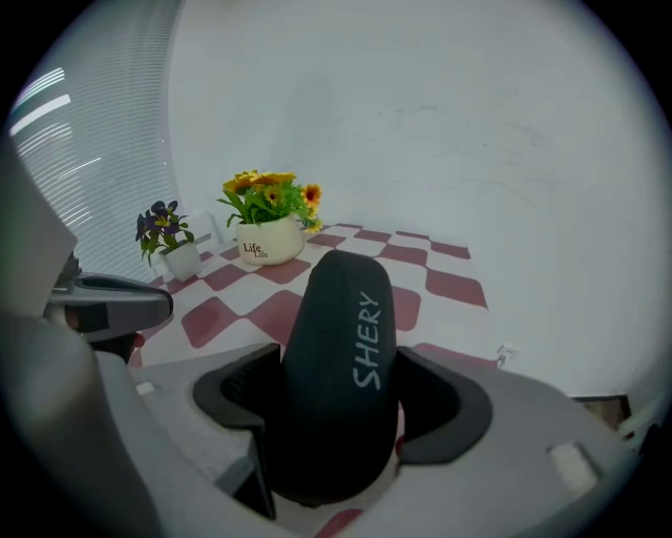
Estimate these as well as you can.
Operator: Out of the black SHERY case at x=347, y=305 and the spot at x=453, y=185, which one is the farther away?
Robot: The spot at x=453, y=185.
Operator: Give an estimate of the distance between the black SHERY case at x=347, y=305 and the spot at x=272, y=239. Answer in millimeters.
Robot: 195 millimeters.
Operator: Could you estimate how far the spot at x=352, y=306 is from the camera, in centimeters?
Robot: 10.4 centimeters.
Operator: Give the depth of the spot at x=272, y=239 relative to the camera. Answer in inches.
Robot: 9.7 inches.
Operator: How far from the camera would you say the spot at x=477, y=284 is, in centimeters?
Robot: 19.0 centimeters.
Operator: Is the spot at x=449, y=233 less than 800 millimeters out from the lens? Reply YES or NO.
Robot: YES.
